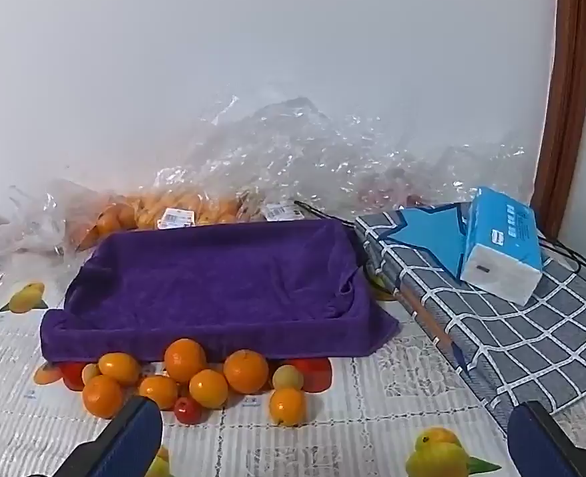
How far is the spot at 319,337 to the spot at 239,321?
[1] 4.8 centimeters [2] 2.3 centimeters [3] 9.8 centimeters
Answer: [3]
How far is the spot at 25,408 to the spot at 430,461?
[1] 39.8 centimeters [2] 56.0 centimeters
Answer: [1]
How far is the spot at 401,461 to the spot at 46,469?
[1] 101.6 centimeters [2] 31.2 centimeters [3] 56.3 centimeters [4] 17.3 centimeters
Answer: [2]
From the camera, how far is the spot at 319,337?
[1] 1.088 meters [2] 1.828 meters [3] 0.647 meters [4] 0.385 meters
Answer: [4]
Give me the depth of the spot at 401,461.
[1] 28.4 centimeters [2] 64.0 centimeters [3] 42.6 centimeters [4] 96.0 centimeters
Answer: [1]
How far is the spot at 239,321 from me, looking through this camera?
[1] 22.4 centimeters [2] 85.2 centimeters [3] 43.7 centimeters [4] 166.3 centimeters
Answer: [3]
